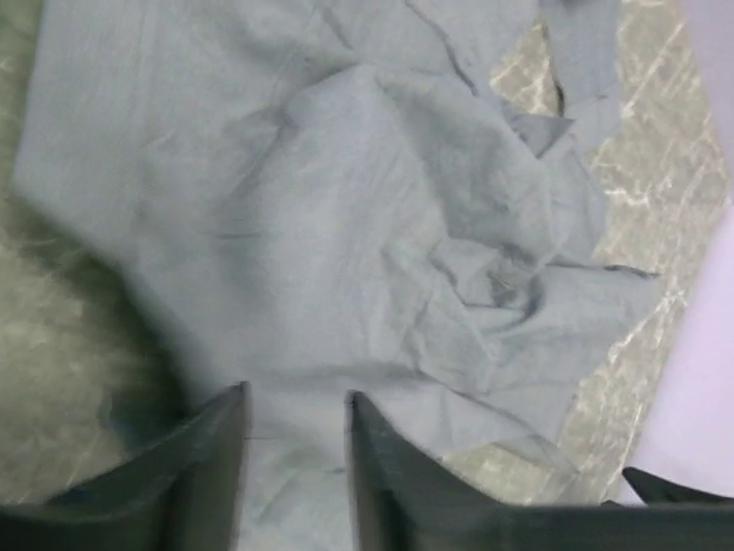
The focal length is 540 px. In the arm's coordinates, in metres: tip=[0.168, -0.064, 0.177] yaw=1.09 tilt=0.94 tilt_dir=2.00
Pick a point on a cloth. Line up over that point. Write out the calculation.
Cloth: pixel (311, 187)
Where the gripper would land: (98, 319)
Offset right in the picture ≈ 0.135 m
Offset up in the picture ≈ 0.074 m
Picture right, in the arm's axes = (cos(yaw), sin(yaw)) = (cos(1.09), sin(1.09)) = (0.462, 0.887)
Picture up, in the arm's axes = (-sin(yaw), cos(yaw)) = (-0.887, 0.462)
Move = offset right × picture right + offset up × picture up = 0.135 × (0.462, 0.887) + 0.074 × (-0.887, 0.462) = (-0.003, 0.154) m
New position = tip + move = (0.168, -0.064) + (-0.003, 0.154) = (0.165, 0.090) m
Distance to move = √((-0.003)² + 0.154²) = 0.154 m
Already lined up (within 0.02 m)? 0.154 ≥ 0.02, so no
